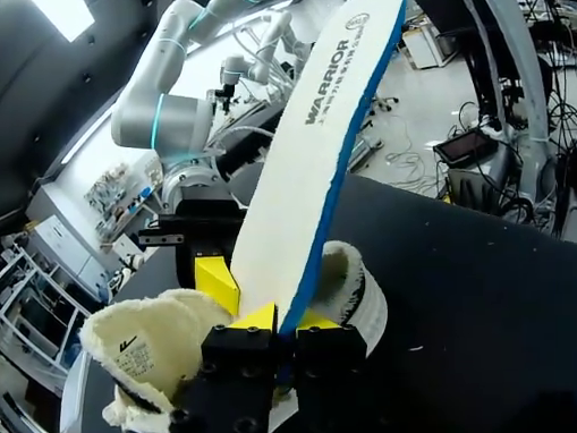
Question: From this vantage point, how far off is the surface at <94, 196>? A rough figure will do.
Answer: 365 cm

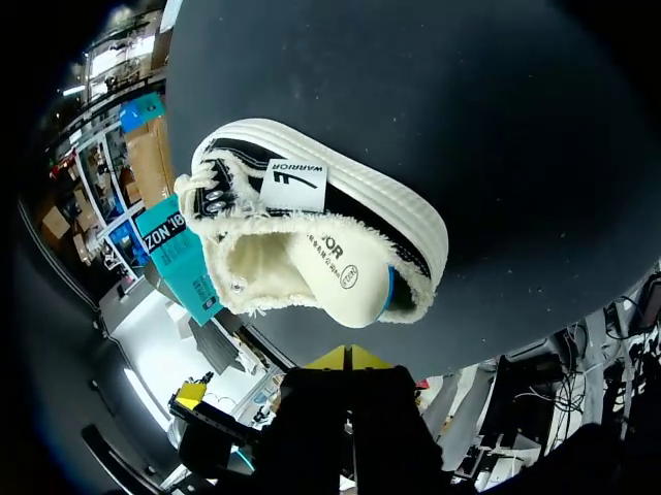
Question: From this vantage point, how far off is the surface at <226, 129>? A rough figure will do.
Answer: 14 cm

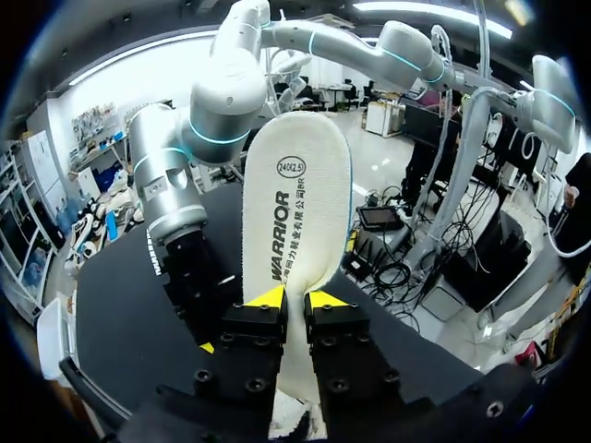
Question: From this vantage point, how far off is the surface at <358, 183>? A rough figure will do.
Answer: 208 cm

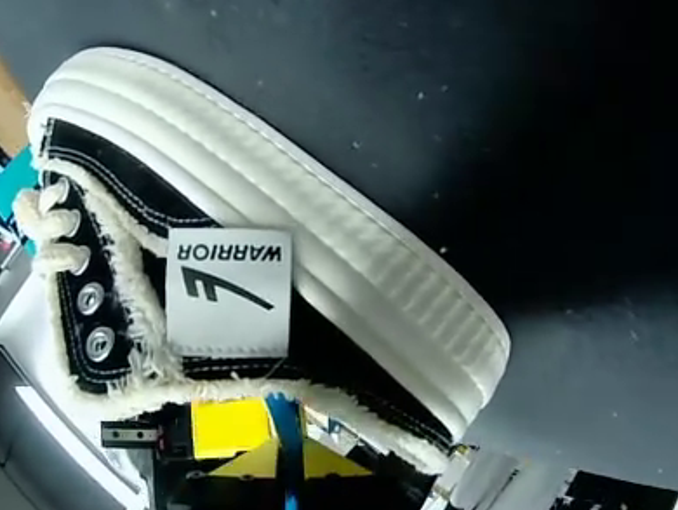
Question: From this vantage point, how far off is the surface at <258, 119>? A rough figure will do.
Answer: 11 cm

